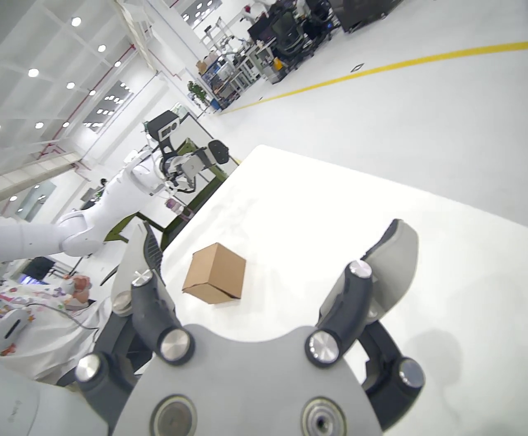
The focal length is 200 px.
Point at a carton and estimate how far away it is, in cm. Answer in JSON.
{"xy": [214, 278], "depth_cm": 33.8}
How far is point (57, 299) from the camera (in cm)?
74.9
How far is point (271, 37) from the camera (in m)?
2.836
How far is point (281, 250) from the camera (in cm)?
36.1
